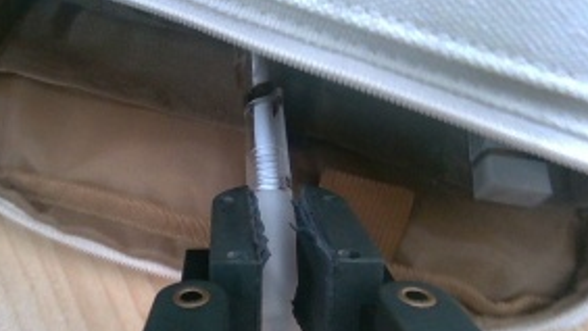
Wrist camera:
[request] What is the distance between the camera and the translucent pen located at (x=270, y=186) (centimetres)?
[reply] 9.6 centimeters.
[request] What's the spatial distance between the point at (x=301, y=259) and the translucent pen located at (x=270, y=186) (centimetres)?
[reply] 1.7 centimeters.
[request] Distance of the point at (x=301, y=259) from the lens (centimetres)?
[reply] 8.8 centimeters.
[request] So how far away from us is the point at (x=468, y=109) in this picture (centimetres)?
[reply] 8.3 centimeters.
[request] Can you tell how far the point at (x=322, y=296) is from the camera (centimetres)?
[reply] 7.6 centimeters.
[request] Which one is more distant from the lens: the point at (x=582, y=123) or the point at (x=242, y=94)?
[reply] The point at (x=242, y=94).
